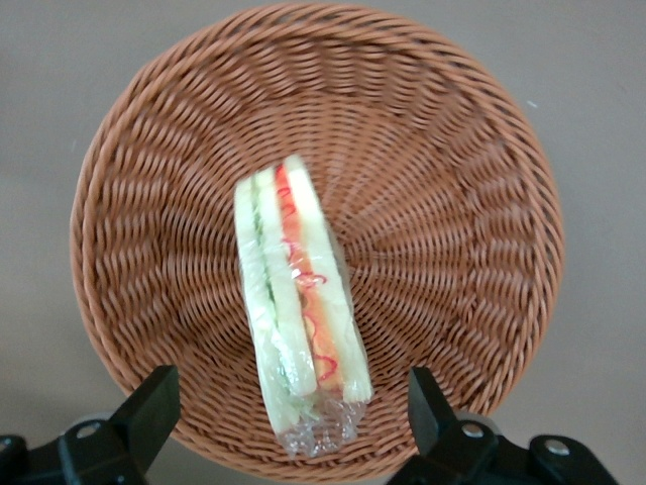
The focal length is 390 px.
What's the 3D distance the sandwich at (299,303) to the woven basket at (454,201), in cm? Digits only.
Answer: 13.5
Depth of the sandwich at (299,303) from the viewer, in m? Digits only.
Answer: 0.193
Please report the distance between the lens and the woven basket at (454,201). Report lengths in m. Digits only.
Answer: 0.263
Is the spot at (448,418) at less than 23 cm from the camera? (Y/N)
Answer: Y
